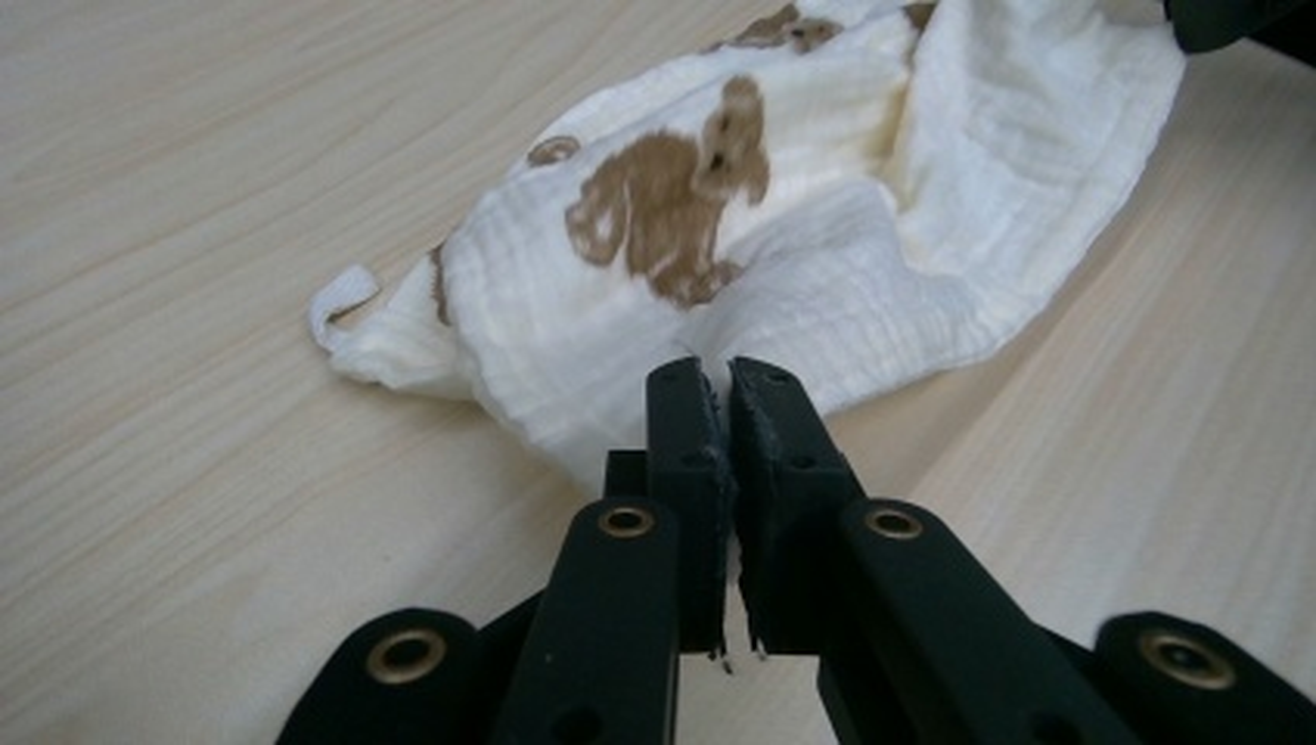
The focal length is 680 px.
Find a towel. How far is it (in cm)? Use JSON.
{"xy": [820, 206], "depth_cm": 19.6}
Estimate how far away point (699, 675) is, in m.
0.150
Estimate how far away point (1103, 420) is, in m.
0.190
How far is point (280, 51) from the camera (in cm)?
25.2
